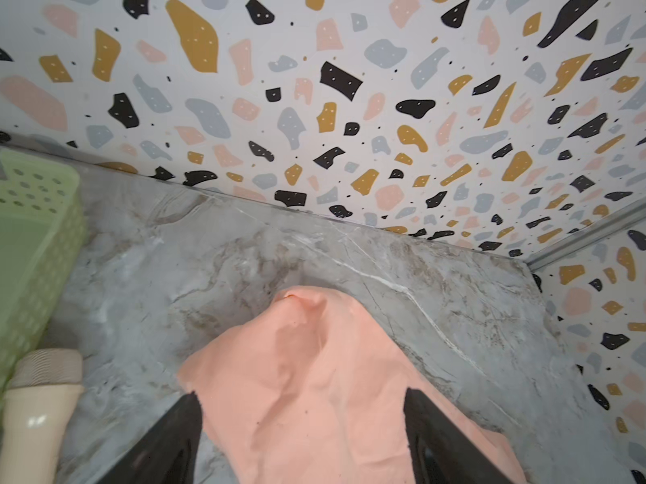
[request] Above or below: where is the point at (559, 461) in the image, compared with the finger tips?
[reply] below
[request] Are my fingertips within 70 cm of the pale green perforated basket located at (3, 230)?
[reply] yes
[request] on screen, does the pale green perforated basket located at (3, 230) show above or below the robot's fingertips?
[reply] above
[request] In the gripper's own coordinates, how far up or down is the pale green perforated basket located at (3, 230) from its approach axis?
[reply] down by 2.0 cm
